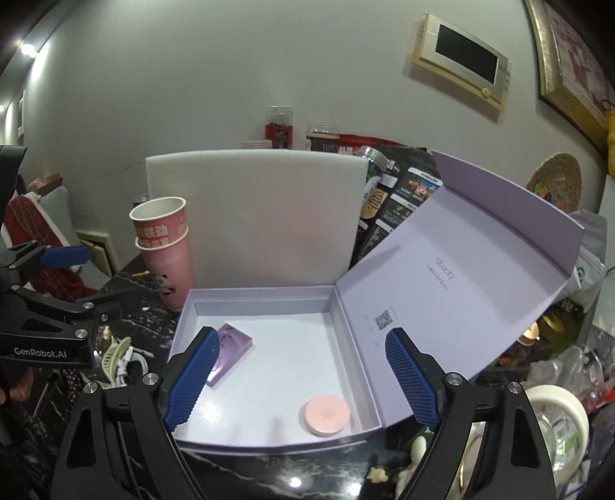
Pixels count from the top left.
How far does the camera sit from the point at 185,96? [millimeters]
about 437 millimeters

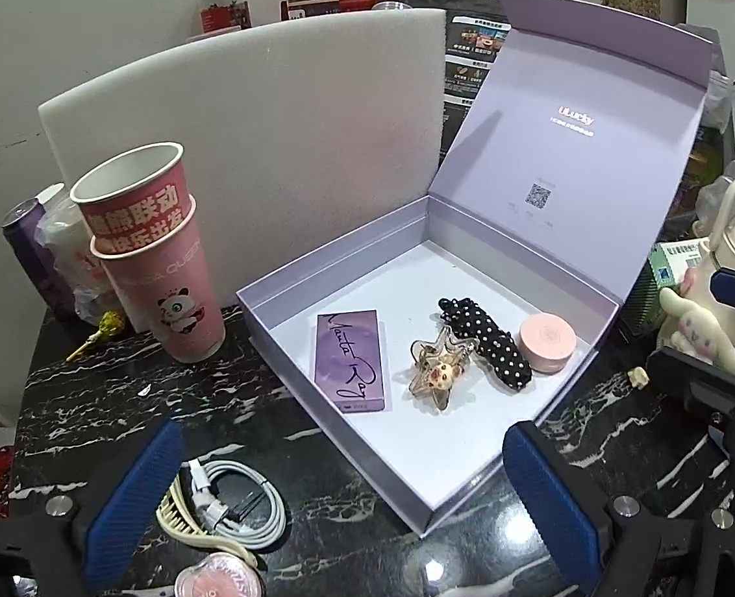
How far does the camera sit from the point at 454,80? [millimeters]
about 398 millimeters

